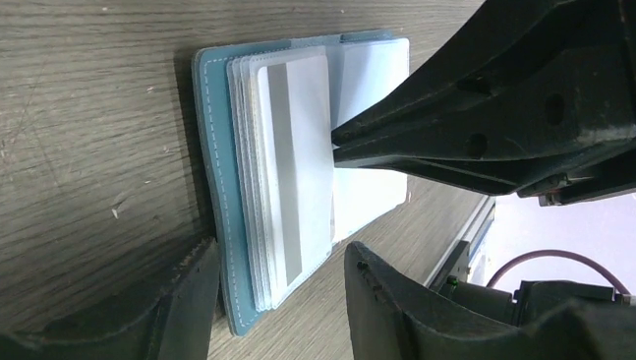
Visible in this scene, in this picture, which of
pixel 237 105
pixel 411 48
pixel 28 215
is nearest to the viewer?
pixel 28 215

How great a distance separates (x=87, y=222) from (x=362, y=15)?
17.8cm

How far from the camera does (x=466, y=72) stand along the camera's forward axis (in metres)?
0.14

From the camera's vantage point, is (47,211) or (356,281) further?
(356,281)

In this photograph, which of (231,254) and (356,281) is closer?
(356,281)

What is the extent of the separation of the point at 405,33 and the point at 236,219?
0.636ft

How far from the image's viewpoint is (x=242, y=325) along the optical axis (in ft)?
0.52

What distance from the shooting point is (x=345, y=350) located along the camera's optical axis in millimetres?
264

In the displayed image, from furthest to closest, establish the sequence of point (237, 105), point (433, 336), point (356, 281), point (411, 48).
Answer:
point (411, 48)
point (237, 105)
point (356, 281)
point (433, 336)

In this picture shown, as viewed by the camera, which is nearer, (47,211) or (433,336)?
(433,336)

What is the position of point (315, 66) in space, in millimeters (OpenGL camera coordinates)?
(-2, 45, -171)

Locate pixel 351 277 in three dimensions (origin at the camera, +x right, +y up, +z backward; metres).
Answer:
(0.010, -0.030, -0.128)

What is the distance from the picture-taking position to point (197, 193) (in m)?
0.14

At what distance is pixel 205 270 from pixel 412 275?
276mm

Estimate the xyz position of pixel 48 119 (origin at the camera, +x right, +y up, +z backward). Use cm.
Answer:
(-6.4, 1.4, -9.7)

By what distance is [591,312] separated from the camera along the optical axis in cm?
3.6

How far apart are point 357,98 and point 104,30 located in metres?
0.13

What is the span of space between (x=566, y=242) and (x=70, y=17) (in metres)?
0.72

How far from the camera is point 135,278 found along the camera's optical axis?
123 mm

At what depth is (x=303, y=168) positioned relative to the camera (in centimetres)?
17.0

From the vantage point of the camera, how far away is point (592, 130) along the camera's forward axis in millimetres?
102

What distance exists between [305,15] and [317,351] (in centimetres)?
17.1

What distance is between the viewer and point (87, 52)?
10.4 centimetres
